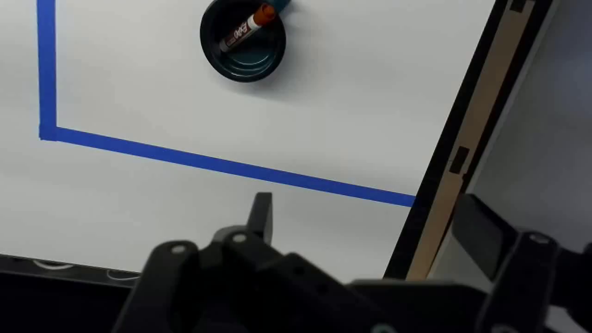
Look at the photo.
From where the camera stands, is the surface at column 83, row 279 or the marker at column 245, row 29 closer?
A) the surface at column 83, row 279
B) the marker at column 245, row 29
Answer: B) the marker at column 245, row 29
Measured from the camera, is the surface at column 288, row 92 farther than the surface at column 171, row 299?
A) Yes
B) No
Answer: A) Yes
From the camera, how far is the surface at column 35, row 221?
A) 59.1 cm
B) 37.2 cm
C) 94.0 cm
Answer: A) 59.1 cm
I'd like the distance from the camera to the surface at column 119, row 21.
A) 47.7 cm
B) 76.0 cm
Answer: A) 47.7 cm
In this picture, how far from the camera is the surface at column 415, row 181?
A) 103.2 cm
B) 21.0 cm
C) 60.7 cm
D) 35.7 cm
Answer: C) 60.7 cm
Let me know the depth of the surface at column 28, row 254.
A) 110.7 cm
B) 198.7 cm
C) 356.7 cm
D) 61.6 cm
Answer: D) 61.6 cm
